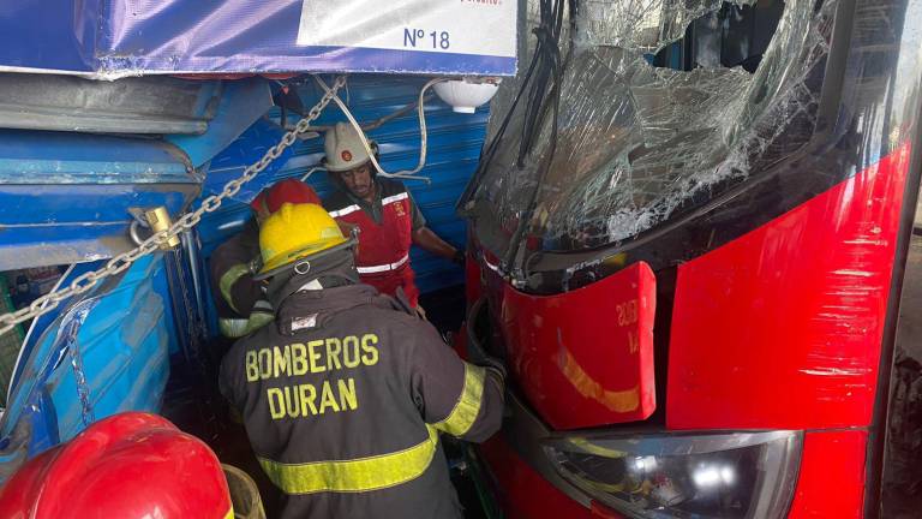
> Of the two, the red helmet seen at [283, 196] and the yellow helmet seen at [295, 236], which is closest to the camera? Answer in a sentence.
Pretty sure it's the yellow helmet.
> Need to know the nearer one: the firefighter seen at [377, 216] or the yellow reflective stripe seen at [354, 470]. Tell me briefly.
Looks like the yellow reflective stripe.
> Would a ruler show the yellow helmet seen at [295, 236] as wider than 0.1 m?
yes
